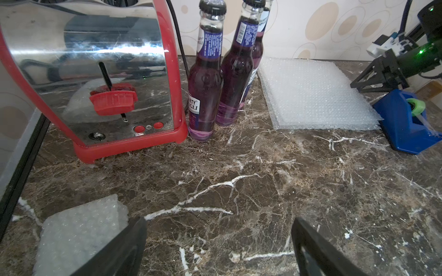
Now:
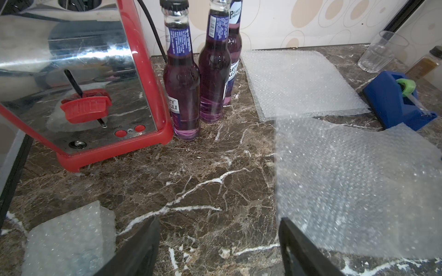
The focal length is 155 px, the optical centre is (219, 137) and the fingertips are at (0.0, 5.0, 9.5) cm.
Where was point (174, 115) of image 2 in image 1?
[192, 115]
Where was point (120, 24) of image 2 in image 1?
[156, 22]
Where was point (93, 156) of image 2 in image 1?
[110, 149]
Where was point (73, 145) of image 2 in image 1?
[92, 136]
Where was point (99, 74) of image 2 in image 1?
[130, 68]
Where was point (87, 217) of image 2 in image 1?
[104, 210]
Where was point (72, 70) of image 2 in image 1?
[106, 62]
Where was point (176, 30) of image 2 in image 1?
[211, 33]
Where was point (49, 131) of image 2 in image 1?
[73, 121]
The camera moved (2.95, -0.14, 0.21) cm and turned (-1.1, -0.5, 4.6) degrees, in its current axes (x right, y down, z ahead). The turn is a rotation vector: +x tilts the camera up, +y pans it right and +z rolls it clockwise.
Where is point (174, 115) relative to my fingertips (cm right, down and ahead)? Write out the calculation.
Same point in image 1: (192, 115)
Lens distortion: small
Without the rotation = (192, 115) rotated by (1.1, 0.5, -4.6) degrees = (192, 114)
Shift in x = 192 - 174 = 18 px
Pixels from centre = 192 - 219 = -27 px
Depth = (focal length * move right - pixels from centre * move ahead) / shift = (155 * 2.95 - (-27) * 0.21) / 18 = (457.25 - (-5.67)) / 18 = 462.92 / 18 = 25.7 cm
Right of the camera = (x - centre x) * depth / focal length = (174 - 219) * 25.7 / 155 = -7.5 cm
Down from the camera = (y - centre y) * depth / focal length = (115 - 137) * 25.7 / 155 = -3.6 cm
From the fingertips = (right, down, depth) - fingertips = (-7.5, -3.6, 25.7) - (0.0, 5.0, 9.5) = (-7.5, -8.6, 16.2) cm
Would the fingertips close on that exact spot? no
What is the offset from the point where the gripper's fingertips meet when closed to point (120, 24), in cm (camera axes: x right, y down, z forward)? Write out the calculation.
Same point in image 1: (156, 22)
Lens distortion: small
Without the rotation = (156, 22) rotated by (1.1, 0.5, -4.6) degrees = (147, 23)
Shift in x = 147 - 120 = 27 px
Pixels from centre = 147 - 219 = -72 px
Depth = (focal length * move right - pixels from centre * move ahead) / shift = (155 * 2.95 - (-72) * 0.21) / 27 = (457.25 - (-15.12)) / 27 = 472.37 / 27 = 17.5 cm
Right of the camera ~ -11.2 cm
Down from the camera ~ -12.1 cm
From the fingertips = (right, down, depth) - fingertips = (-11.2, -12.1, 17.5) - (0.0, 5.0, 9.5) = (-11.2, -17.1, 8.0) cm
Would the fingertips close on that exact spot? no
